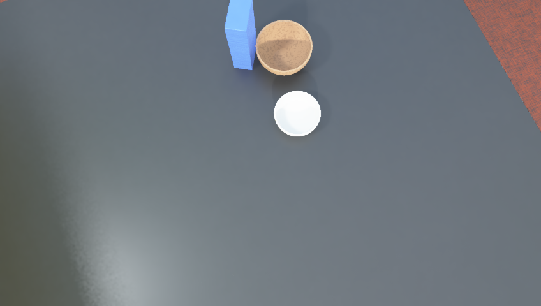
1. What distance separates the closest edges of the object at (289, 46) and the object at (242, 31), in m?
0.005 m
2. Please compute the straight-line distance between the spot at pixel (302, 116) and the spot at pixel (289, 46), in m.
0.154 m
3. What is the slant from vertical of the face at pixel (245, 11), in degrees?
90°
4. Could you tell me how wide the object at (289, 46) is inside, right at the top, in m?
0.105 m
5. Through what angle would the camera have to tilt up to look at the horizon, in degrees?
78°
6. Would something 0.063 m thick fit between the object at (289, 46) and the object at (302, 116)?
No
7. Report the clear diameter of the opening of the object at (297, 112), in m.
0.086 m
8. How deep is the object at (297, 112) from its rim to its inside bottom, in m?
0.029 m
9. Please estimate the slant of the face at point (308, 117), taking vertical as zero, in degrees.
90°
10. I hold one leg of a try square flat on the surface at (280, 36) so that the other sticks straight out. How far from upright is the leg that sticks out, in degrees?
52°
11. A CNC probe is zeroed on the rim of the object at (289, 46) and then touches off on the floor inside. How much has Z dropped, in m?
0.055 m
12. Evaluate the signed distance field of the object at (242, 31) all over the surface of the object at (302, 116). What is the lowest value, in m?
0.093 m
